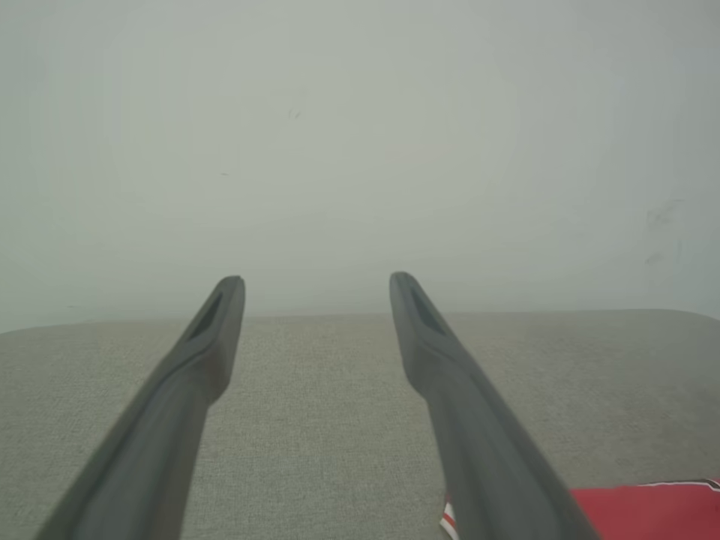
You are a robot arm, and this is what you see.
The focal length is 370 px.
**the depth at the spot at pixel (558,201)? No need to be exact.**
69 centimeters.

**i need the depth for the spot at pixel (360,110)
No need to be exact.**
56 centimeters.

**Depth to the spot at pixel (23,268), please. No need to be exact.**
56 centimeters.

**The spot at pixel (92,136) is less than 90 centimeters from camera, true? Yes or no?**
Yes.

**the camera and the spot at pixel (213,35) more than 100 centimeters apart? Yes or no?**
No.

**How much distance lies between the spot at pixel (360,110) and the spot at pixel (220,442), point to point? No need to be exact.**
48 centimeters.

